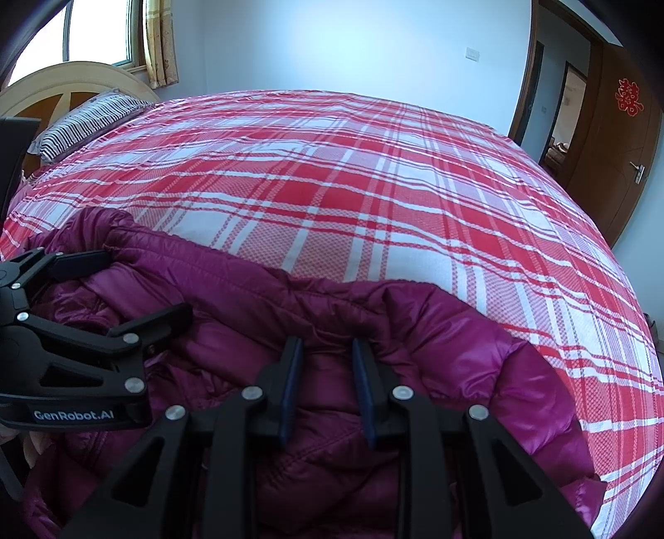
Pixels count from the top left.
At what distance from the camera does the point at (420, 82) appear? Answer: Somewhere near 1095 mm.
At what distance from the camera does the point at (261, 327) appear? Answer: Somewhere near 129 mm.
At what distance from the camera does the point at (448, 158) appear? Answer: Somewhere near 352 mm.
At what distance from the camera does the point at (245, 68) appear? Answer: Somewhere near 1233 mm.
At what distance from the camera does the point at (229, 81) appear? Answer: Somewhere near 1300 mm.
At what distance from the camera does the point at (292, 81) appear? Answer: Somewhere near 1260 mm.
